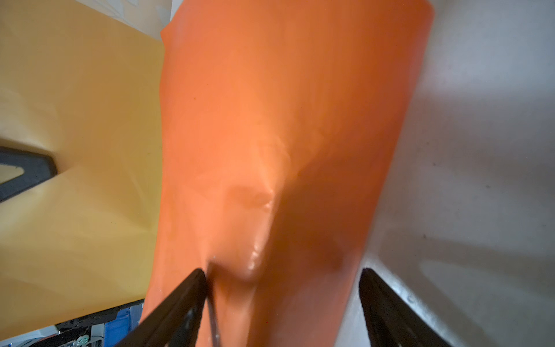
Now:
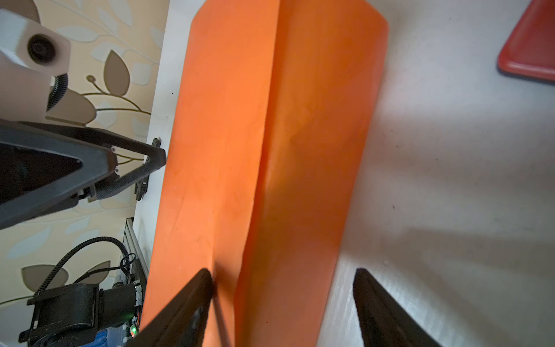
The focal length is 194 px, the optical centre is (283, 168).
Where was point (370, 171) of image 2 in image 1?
[397, 190]
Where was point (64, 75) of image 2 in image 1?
moved
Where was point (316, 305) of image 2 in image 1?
[327, 331]
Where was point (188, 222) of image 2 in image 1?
[190, 242]
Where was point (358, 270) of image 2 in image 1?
on the gripper
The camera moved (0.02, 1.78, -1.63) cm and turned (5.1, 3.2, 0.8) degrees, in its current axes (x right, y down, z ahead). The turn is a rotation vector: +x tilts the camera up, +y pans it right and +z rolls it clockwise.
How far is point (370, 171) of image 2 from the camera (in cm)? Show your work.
Match in image 1: (397, 190)
Lens distortion: small
With the camera's turn undone = (397, 190) rotated by (-5.1, -3.2, -0.8) degrees = (385, 205)
Disparity in y = 205 - 171 = 34 px
Pixels from centre = 205 - 168 = 37 px
Depth = (focal length * move down - pixels from centre * move ahead) / disparity = (194 * 1.78 - 37 * (-1.63)) / 34 = (345.32 - (-60.31)) / 34 = 405.63 / 34 = 11.9 cm
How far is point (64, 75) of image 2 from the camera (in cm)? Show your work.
Match in image 1: it moved, so can't triangulate
Depth ≈ 19.1 cm
